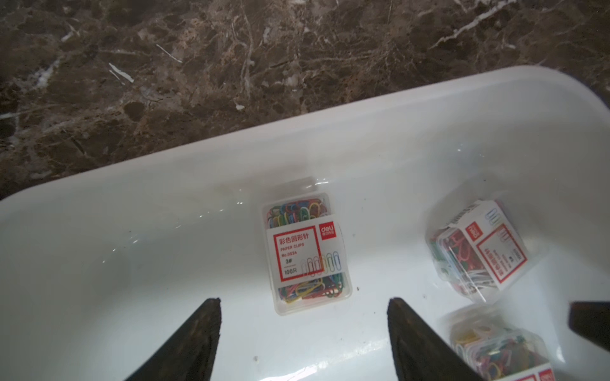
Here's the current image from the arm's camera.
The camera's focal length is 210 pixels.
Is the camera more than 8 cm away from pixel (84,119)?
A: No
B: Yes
B
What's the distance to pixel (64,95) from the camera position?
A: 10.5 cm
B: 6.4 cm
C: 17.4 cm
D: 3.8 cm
C
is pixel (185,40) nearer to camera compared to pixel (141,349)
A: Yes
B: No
B
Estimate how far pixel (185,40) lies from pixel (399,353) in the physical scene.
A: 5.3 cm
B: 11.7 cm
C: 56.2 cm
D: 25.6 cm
D
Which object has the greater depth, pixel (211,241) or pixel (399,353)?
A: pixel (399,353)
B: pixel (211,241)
B
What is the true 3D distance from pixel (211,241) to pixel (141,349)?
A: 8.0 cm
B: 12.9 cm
A
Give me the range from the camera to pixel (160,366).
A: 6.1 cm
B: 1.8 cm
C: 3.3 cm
A
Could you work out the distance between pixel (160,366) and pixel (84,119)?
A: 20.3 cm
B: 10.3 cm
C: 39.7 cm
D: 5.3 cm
A
